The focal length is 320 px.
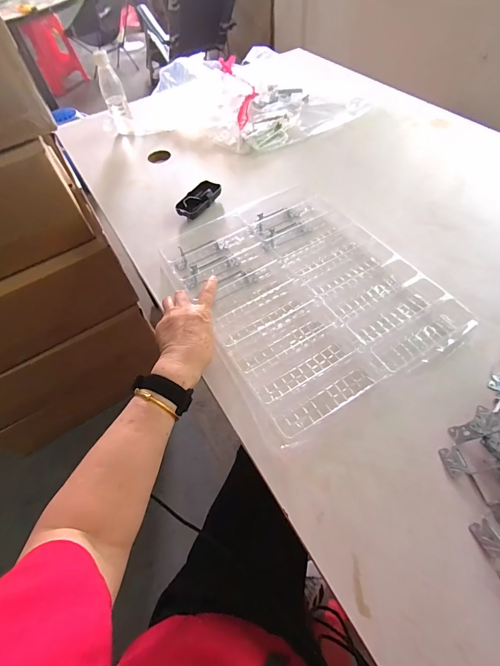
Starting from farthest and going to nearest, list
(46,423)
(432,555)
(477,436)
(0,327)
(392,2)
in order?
(392,2) > (46,423) > (0,327) > (477,436) > (432,555)

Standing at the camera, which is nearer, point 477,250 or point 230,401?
point 230,401

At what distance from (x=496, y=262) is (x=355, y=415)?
376 mm

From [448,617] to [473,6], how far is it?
199.3cm

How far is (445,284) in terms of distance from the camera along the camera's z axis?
20.18 inches

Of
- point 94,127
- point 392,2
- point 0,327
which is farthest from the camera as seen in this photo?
point 392,2

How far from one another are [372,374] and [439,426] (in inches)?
4.00

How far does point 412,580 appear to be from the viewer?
326 mm

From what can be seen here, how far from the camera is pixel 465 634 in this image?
302 mm

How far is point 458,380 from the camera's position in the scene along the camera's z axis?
0.44 meters

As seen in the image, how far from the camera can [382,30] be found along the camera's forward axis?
1.59m

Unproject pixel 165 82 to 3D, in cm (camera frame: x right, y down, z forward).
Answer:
(-24.0, -71.0, 90.2)

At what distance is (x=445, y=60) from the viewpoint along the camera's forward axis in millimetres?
1412

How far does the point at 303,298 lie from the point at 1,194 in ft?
2.12

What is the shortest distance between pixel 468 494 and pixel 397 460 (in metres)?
0.08

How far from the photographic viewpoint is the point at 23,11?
1646mm

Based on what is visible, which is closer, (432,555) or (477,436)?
(432,555)

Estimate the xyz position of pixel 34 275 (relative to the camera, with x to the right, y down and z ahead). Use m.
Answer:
(-0.522, -0.139, 0.772)

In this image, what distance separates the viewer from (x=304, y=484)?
386 millimetres

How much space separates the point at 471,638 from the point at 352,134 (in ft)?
3.12

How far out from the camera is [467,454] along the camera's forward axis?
380mm

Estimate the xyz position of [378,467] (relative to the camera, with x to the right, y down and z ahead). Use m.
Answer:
(0.155, 0.162, 0.385)

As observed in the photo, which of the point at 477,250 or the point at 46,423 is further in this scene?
the point at 46,423
